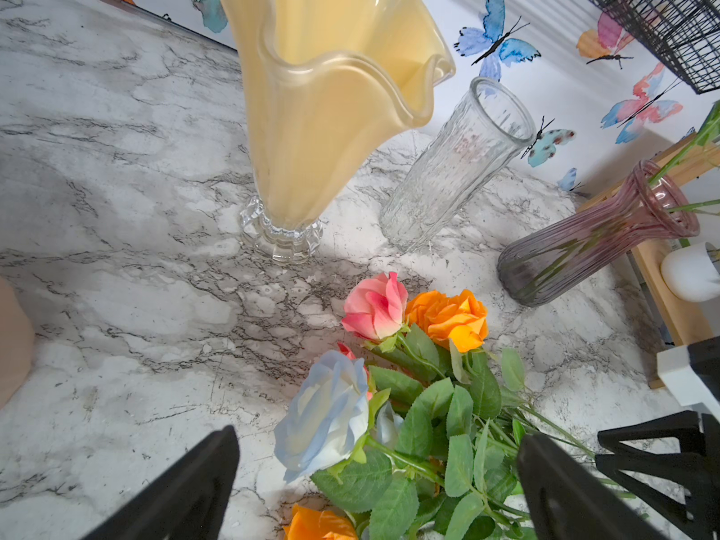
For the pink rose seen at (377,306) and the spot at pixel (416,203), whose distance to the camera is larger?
the spot at pixel (416,203)
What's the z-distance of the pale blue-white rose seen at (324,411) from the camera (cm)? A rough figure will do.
19 centimeters
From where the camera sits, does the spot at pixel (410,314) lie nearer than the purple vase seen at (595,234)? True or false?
true
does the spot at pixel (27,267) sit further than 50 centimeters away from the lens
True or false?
false
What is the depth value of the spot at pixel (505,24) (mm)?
433 millimeters
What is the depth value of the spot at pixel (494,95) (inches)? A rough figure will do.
12 inches
